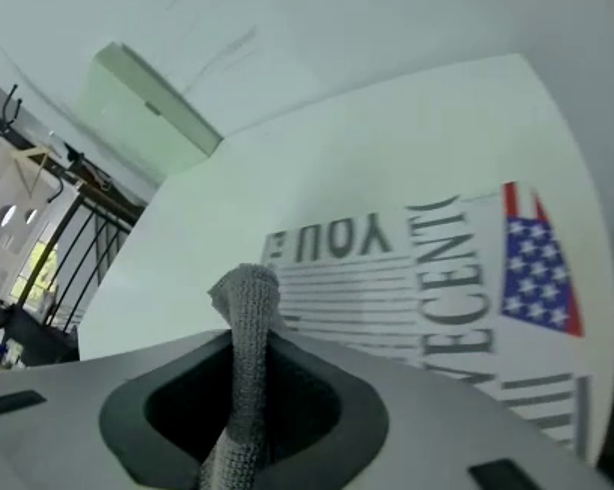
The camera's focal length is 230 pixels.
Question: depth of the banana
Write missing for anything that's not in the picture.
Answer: missing

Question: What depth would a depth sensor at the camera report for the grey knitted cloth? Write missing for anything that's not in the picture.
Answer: 0.096 metres from the camera.

